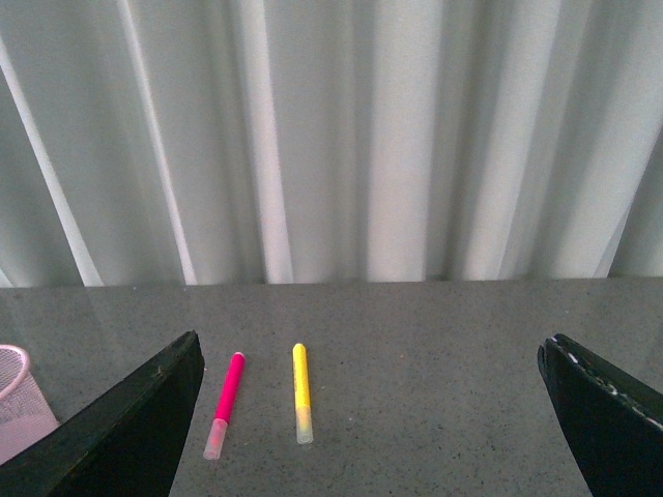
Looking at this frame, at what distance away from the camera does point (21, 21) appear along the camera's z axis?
46.4cm

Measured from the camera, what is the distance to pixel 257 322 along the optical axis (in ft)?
1.869

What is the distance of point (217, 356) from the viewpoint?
511mm

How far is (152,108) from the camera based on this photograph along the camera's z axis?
504mm

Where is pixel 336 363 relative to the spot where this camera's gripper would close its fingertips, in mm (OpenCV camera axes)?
(-3, 110, 395)

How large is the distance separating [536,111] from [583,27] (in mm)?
117

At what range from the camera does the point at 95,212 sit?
598mm

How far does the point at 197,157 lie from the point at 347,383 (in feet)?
1.169

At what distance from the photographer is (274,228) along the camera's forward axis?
0.605 metres

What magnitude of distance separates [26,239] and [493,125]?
2.344 ft

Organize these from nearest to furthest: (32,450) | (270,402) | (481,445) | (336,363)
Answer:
(32,450) < (481,445) < (270,402) < (336,363)

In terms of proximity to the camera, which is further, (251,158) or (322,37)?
(251,158)

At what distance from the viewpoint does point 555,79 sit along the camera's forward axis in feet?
1.707

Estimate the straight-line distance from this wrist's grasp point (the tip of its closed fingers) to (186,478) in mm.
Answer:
356

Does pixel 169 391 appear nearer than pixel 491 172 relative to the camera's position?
Yes

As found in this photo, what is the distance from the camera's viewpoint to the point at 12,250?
63.3 cm

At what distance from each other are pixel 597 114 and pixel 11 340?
2.749 feet

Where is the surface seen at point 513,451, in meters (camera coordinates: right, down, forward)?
(0.173, 0.190, 0.390)

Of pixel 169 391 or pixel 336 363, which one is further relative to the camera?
pixel 336 363

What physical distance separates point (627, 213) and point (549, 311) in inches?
7.37

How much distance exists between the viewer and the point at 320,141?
0.560 m

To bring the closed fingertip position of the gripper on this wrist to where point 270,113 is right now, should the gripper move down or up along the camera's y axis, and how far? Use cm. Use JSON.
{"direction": "up", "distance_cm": 19.8}

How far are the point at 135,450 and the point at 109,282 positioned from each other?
26.30 inches

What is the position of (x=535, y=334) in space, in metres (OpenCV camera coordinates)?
(0.265, 0.106, 0.535)

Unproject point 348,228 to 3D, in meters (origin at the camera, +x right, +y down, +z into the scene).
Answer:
(0.026, -0.040, 0.656)

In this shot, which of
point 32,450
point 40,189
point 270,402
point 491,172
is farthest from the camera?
point 40,189

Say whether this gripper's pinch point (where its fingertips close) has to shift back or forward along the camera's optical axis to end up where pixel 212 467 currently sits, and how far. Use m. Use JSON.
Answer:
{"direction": "forward", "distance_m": 0.281}
